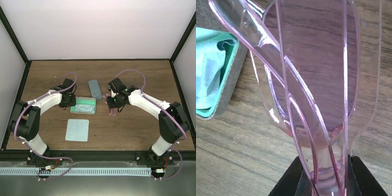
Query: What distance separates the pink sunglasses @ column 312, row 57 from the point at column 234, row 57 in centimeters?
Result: 10.6 centimeters
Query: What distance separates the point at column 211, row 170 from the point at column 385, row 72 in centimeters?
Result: 16.9 centimeters
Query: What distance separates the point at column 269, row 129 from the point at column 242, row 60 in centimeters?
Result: 5.7 centimeters
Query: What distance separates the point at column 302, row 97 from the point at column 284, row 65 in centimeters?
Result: 1.3 centimeters
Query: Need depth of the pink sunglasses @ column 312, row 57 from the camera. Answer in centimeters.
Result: 8.5 centimeters
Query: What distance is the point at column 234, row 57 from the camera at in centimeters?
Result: 17.8 centimeters
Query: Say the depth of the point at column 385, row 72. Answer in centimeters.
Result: 15.6 centimeters
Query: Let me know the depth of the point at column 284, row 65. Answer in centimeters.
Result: 8.3 centimeters
